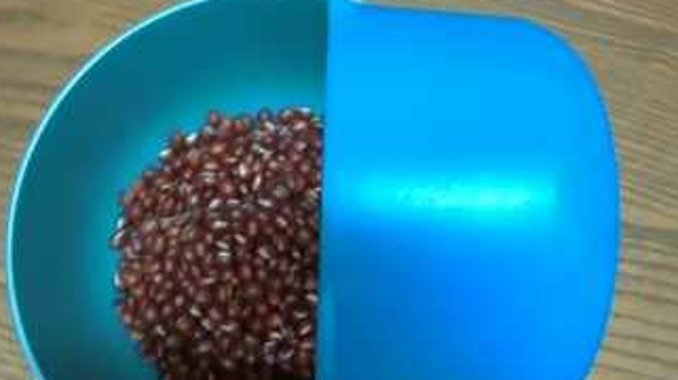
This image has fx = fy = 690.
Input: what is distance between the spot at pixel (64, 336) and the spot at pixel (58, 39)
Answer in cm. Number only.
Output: 16.5
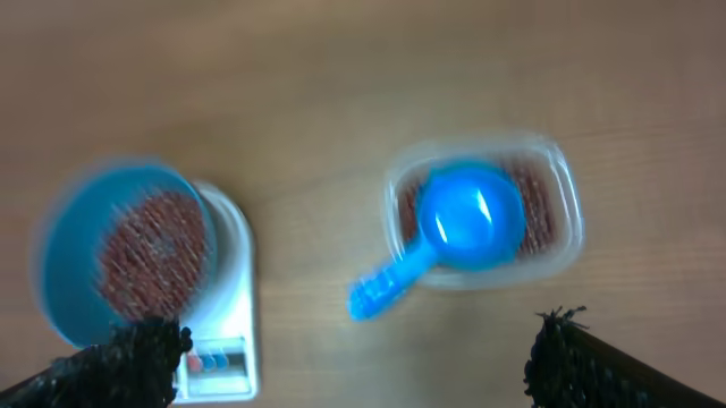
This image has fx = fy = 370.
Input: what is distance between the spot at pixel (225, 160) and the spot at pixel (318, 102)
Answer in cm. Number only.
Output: 12.9
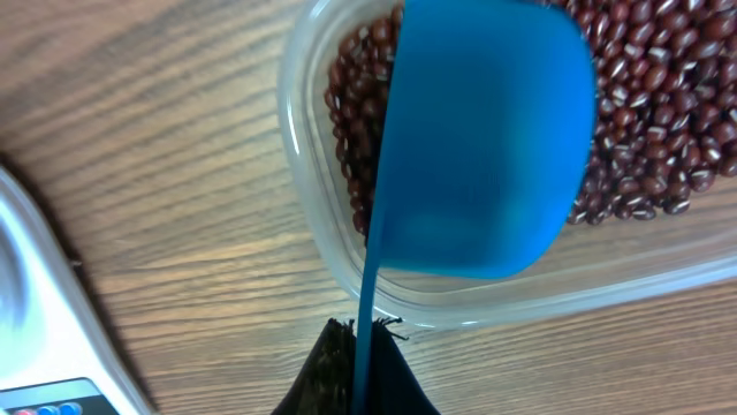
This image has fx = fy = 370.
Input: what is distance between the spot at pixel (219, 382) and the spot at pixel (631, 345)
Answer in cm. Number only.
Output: 24.4
